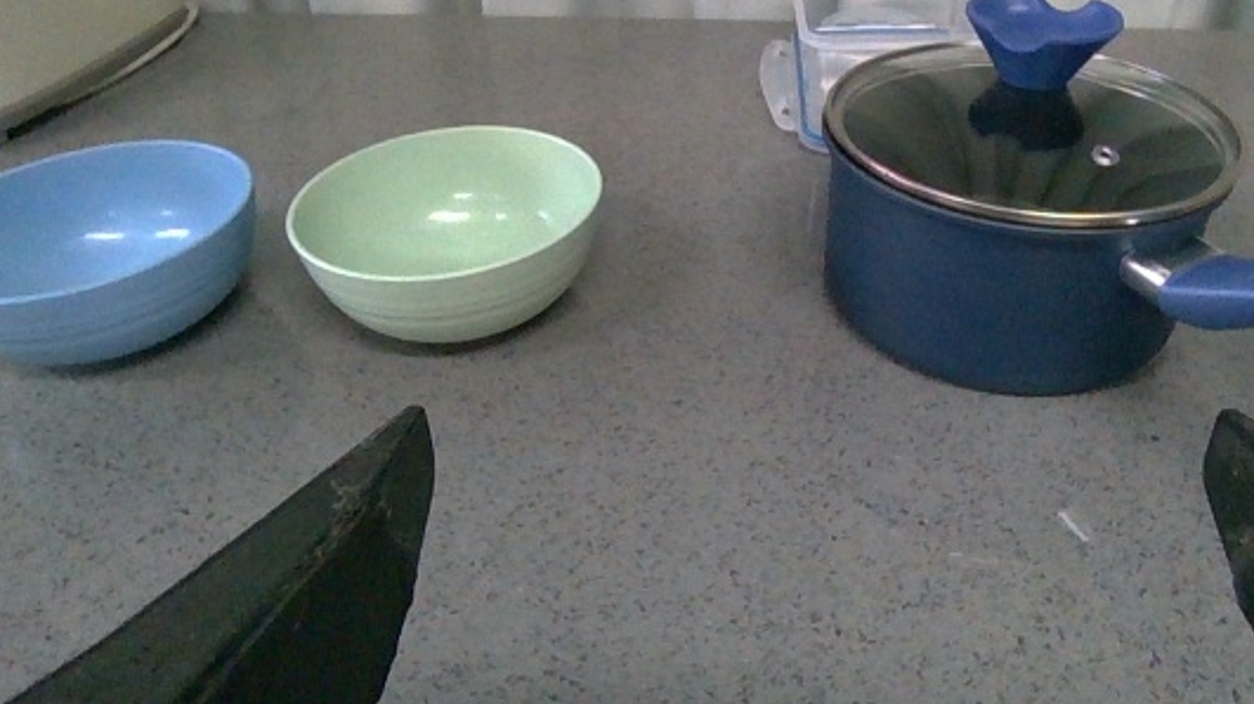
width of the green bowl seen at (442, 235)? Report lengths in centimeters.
12.5
